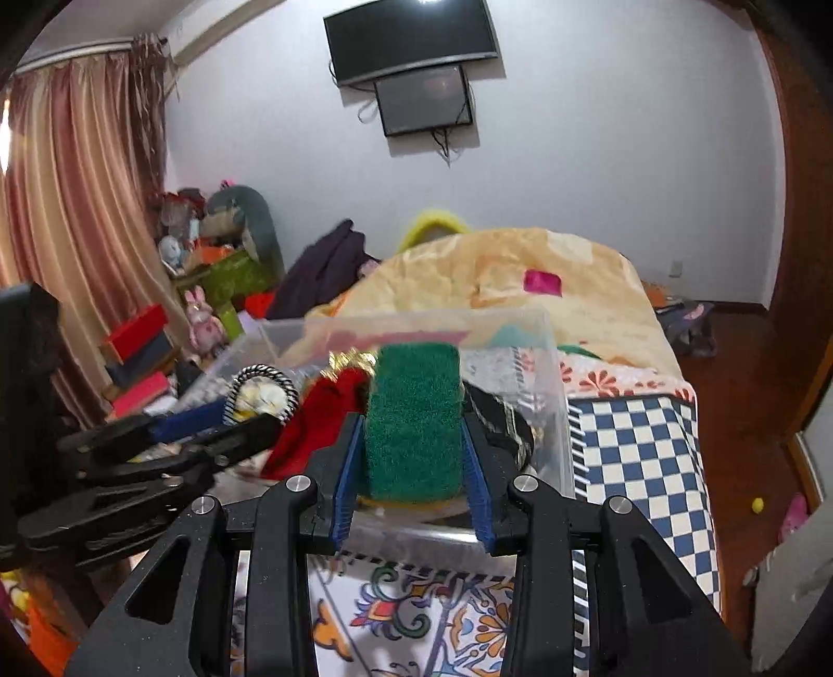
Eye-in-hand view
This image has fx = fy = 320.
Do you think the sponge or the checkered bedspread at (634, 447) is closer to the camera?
The sponge.
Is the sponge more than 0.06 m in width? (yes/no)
No.
